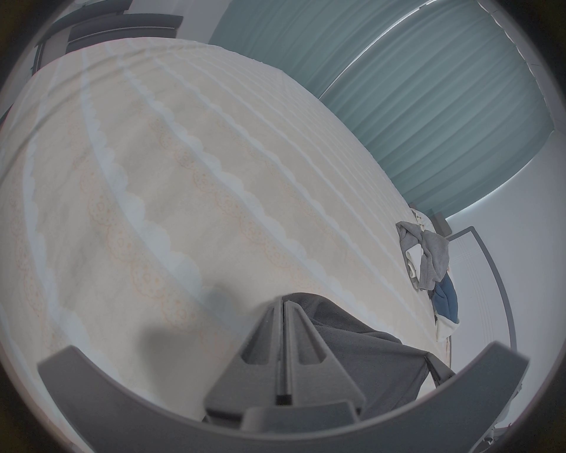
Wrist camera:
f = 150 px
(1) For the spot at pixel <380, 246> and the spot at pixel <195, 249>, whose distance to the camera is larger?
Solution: The spot at pixel <380, 246>.
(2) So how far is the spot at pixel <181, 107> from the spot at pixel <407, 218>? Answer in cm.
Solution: Roughly 94.4 cm.
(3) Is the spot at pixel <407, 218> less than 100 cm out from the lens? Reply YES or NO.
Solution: YES.
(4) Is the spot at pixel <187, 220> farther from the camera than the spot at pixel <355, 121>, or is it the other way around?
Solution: The spot at pixel <355, 121>.
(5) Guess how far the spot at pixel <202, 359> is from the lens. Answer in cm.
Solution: Roughly 6.3 cm.
